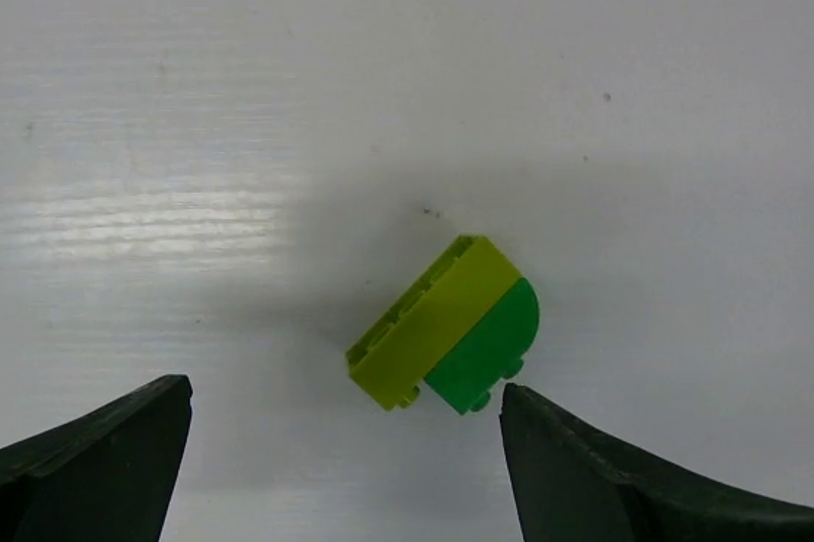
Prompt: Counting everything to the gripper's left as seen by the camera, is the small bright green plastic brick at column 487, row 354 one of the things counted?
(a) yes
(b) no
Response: (b) no

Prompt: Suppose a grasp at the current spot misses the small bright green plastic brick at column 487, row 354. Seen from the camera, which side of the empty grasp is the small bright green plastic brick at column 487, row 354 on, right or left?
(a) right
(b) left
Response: (a) right

